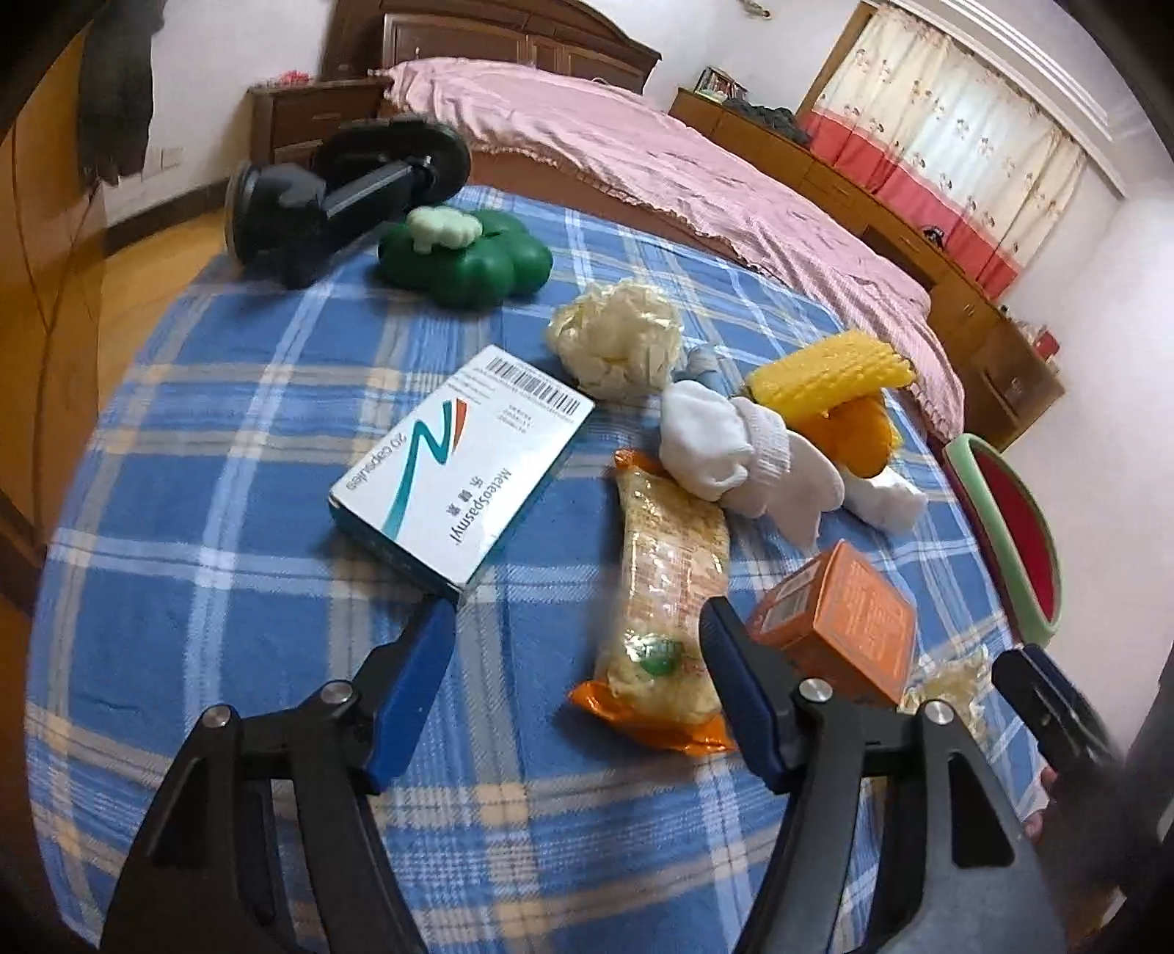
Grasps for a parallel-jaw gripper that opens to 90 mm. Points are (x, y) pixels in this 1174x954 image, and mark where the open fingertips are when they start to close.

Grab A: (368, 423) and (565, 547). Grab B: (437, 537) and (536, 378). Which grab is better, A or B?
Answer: A

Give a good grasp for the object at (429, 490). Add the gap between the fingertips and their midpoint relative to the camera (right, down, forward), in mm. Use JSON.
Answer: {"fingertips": [[392, 419], [560, 524]], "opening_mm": 72, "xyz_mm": [-38, -6, 152]}

